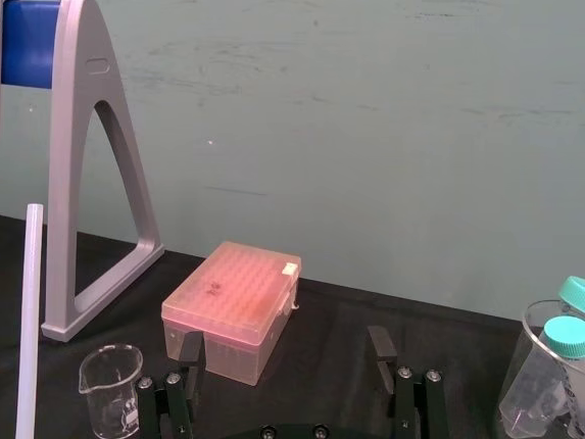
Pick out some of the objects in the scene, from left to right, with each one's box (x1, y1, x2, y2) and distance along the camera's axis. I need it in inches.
1. white plastic rod: [15, 204, 43, 439], 6.9 in
2. small glass beaker: [79, 344, 143, 439], 10.9 in
3. pink pipette tip box: [161, 242, 301, 385], 12.8 in
4. small glass beaker: [494, 300, 582, 439], 9.6 in

